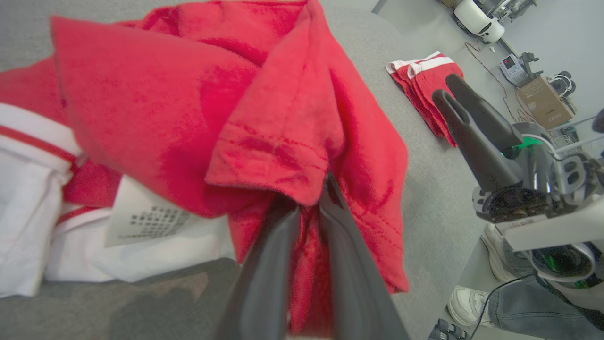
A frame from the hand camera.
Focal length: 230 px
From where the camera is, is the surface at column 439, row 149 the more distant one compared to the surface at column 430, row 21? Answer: No.
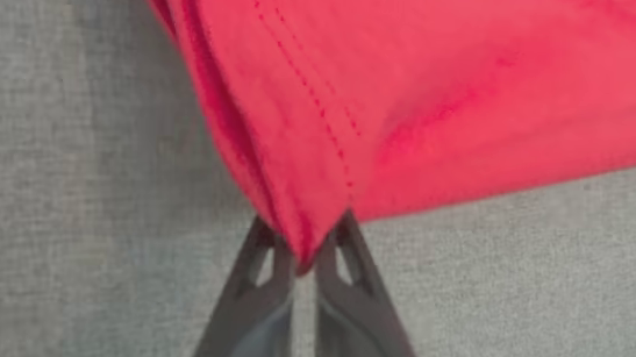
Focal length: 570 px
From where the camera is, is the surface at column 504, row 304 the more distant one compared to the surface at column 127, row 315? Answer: Yes.
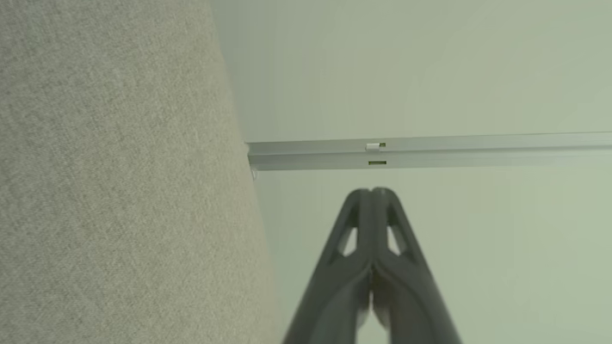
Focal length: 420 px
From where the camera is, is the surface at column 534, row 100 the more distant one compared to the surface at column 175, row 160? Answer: Yes.
